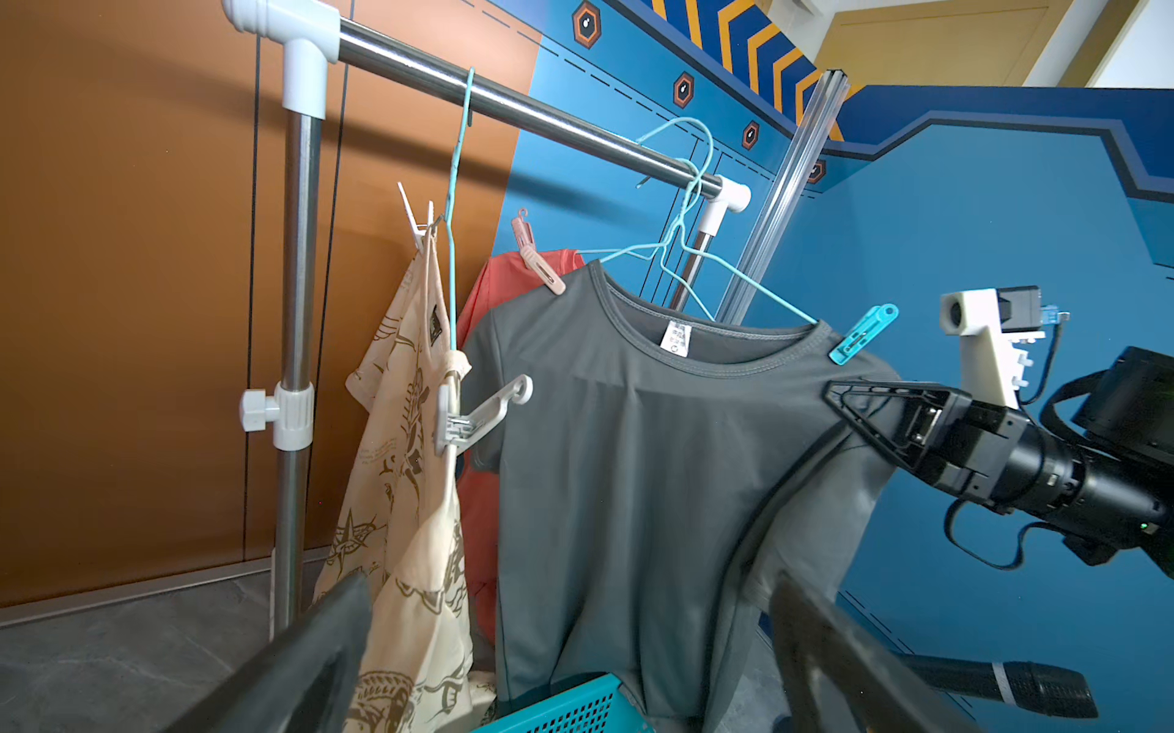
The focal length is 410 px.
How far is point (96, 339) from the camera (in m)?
0.42
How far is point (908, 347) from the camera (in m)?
0.68
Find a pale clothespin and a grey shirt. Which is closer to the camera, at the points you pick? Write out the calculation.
Pale clothespin: at (527, 248), depth ≈ 49.1 cm
Grey shirt: at (650, 456), depth ≈ 39.9 cm
Compare the depths: 39.9 < 49.1
Answer: grey shirt
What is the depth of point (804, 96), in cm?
78.0
